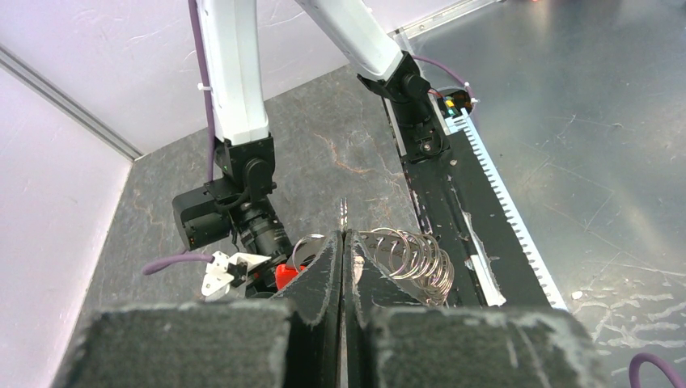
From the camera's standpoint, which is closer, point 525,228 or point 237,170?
point 237,170

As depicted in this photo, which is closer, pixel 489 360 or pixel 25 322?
pixel 489 360

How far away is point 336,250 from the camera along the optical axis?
0.116 meters

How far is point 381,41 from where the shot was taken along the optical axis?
1.537ft

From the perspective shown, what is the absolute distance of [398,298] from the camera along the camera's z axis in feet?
0.258

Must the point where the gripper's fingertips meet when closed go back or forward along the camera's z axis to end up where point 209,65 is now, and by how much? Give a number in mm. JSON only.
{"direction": "forward", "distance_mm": 214}

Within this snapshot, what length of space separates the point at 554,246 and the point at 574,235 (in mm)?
28

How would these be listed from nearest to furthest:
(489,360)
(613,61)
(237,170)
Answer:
1. (489,360)
2. (237,170)
3. (613,61)

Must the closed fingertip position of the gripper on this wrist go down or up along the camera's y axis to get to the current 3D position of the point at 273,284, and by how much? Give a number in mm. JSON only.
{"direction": "down", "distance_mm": 86}

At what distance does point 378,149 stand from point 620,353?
0.431 metres

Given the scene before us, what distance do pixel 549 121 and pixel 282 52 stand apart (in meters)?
0.595

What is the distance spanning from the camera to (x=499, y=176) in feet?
1.669

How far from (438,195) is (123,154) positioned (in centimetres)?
88.5

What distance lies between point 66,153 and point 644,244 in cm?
109.8

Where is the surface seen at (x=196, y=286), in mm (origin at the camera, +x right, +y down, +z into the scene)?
(-269, 163, 618)

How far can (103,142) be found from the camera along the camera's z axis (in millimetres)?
923

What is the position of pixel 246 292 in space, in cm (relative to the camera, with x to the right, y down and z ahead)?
(-12.4, 11.8, 42.3)

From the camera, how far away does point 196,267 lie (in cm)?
64.4

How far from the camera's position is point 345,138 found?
68.3 cm

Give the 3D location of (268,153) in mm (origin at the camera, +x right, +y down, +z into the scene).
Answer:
(-96, -51, 423)

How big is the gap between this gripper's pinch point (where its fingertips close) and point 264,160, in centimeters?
29.2

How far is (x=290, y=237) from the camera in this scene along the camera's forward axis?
1.966ft

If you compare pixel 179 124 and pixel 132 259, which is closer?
pixel 132 259

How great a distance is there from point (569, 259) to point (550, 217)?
0.196ft

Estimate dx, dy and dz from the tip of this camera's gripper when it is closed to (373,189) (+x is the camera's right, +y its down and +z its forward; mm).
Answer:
(43, -28, 438)

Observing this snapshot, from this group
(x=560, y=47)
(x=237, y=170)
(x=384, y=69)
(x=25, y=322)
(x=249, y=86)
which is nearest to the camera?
(x=249, y=86)

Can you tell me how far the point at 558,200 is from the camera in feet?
1.500
